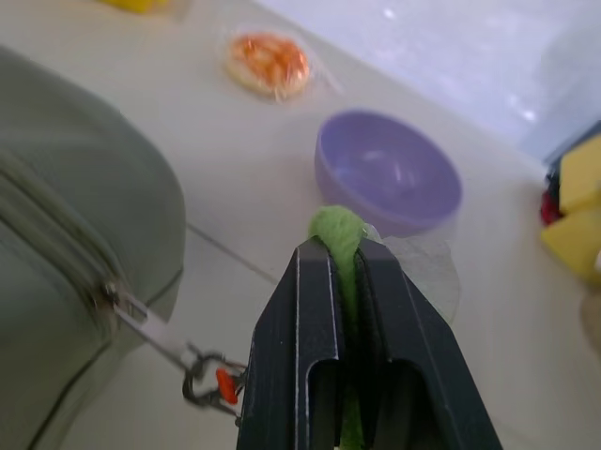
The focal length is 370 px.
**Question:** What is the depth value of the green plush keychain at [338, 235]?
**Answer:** 3.4 inches

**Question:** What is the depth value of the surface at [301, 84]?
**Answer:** 18.7 inches

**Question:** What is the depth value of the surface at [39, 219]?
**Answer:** 4.1 inches

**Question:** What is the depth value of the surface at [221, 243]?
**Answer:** 12.1 inches

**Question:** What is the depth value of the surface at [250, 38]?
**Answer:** 19.0 inches

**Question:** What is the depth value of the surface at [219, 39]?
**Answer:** 20.4 inches

